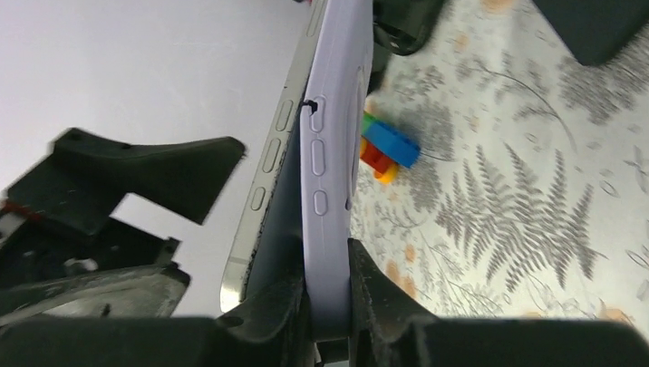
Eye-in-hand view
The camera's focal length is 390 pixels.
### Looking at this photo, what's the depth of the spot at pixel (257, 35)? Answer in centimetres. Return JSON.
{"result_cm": 68.4}

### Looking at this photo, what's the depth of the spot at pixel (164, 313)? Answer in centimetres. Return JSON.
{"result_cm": 16.5}

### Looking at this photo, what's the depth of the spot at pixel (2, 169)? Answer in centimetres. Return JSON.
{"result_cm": 64.3}

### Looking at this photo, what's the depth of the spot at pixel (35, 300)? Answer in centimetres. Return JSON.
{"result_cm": 15.0}

